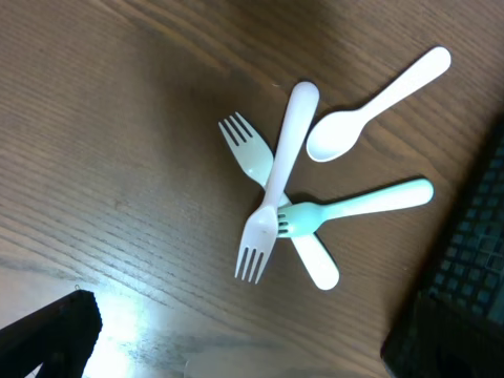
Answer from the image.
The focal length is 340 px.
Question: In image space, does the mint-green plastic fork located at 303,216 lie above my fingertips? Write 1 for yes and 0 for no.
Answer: 1

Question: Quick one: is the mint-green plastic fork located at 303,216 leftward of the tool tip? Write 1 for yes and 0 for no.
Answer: 0

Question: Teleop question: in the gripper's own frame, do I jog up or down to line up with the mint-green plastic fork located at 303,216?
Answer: down

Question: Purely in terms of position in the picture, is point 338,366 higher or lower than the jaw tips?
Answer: lower

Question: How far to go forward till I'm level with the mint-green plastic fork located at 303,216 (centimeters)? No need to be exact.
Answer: 16 cm

